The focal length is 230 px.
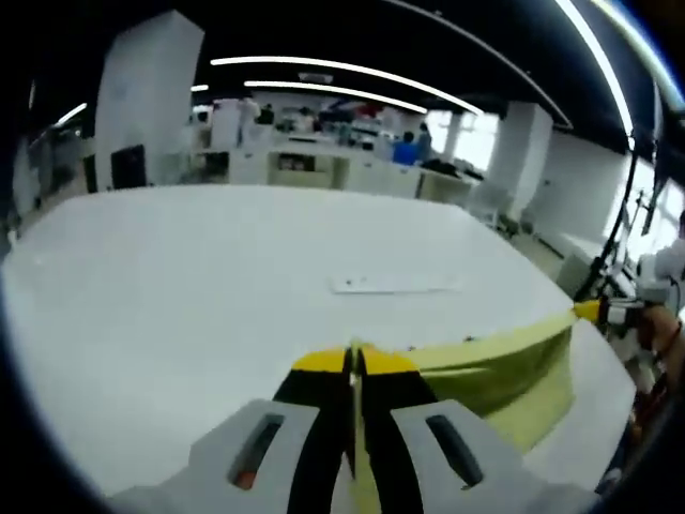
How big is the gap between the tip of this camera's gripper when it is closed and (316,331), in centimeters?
18.5

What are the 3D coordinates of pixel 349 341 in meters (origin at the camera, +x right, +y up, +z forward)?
(-0.003, -0.120, 0.289)

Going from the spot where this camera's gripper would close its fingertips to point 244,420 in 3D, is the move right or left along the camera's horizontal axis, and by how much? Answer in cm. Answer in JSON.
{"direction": "left", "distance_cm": 2.9}

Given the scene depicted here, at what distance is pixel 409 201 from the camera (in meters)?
0.95

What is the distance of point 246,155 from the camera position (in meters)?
1.77

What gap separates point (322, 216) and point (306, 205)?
0.327 feet

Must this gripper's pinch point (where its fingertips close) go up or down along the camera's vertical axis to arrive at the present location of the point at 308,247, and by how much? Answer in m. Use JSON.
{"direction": "up", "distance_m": 0.059}

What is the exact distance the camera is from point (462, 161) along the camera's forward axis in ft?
12.22

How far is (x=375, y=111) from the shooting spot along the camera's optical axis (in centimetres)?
527.0

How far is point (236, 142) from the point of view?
5.762 feet

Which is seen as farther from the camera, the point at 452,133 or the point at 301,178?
the point at 452,133

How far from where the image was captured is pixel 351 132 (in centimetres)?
509.9

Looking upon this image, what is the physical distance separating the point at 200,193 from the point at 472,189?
2.51m

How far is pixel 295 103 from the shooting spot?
491.4 cm

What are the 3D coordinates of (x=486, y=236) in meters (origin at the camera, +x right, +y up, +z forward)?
(0.524, 0.061, 0.773)

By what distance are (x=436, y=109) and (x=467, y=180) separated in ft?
13.95

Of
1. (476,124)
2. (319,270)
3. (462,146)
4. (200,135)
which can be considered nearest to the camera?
(319,270)

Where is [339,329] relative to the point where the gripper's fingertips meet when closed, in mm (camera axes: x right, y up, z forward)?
(-14, -58, 181)

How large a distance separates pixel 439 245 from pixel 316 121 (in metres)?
5.80

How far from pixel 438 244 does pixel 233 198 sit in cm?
65.4

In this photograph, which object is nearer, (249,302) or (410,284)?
(249,302)

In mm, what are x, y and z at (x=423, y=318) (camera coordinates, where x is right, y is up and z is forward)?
(117, -109, 349)

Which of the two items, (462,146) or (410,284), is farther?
(462,146)

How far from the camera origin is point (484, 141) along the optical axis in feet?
13.37

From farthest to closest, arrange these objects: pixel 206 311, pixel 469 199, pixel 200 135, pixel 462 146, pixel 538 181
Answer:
pixel 462 146, pixel 538 181, pixel 469 199, pixel 200 135, pixel 206 311

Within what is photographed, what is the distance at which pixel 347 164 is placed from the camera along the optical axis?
216.9 cm

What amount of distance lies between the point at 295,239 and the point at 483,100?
5765 mm
